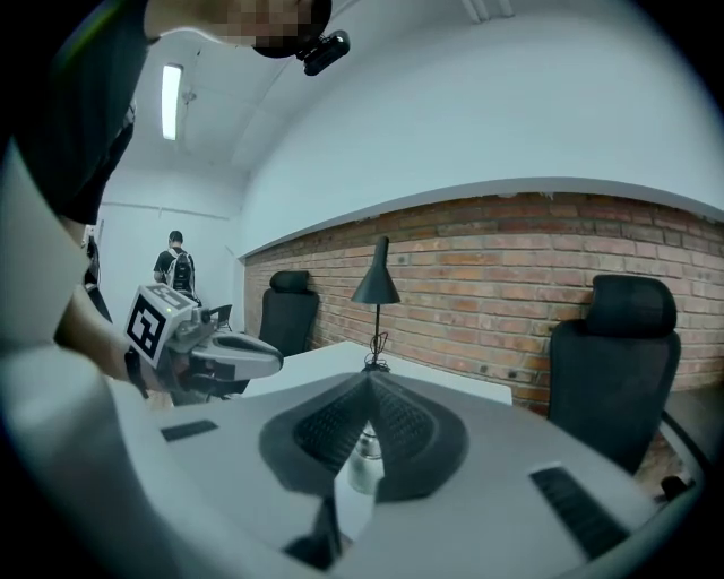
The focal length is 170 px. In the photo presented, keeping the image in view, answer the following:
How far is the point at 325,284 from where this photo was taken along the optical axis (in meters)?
1.13

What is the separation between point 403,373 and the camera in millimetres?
607

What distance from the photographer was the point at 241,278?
2863 mm

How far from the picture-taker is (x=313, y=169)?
105.5cm

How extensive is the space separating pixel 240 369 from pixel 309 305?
1.02 meters

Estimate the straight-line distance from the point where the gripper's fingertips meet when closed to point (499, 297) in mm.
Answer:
627

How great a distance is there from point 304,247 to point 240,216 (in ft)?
8.87

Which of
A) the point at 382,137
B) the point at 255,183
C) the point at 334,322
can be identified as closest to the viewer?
the point at 382,137

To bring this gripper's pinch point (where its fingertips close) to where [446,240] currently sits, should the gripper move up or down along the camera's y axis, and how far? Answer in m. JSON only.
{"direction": "up", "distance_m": 0.242}

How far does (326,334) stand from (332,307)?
0.20 metres

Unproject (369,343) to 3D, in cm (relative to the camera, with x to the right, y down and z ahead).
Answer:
(1.7, 29.5, 87.5)

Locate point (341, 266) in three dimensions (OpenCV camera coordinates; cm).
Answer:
(-15.2, -12.7, 103.2)

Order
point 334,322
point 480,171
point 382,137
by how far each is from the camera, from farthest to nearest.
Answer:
1. point 334,322
2. point 382,137
3. point 480,171

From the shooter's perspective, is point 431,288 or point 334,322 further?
point 334,322

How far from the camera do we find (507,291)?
0.50 m

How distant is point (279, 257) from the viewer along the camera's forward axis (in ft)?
5.45

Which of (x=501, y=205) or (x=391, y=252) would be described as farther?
(x=391, y=252)

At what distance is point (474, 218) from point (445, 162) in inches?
9.30

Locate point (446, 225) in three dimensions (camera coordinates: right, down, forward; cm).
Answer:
(32.5, -25.0, 63.7)

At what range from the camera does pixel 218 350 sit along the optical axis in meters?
0.17

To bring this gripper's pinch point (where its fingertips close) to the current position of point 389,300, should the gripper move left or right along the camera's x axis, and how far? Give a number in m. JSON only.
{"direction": "right", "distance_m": 0.067}

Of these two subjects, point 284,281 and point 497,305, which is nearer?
point 497,305

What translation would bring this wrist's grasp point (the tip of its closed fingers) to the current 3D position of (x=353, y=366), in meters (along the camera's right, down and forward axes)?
(-0.043, 0.265, 0.536)

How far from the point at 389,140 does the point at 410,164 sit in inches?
8.32

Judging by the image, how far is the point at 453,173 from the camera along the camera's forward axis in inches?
19.16

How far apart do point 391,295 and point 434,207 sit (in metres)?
0.48

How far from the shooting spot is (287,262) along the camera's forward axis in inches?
60.24
